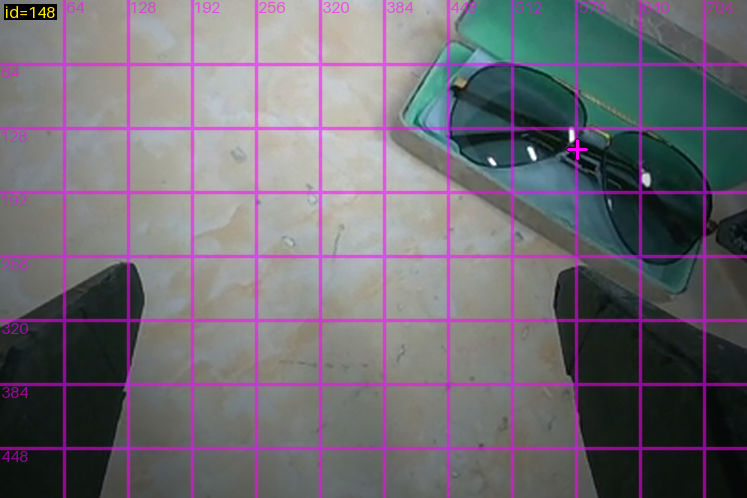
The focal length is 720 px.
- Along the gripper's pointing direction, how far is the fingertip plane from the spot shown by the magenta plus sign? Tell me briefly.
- The spot shown by the magenta plus sign: 16.2 centimetres.
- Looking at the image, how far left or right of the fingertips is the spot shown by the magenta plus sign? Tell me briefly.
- About 11.2 centimetres right.
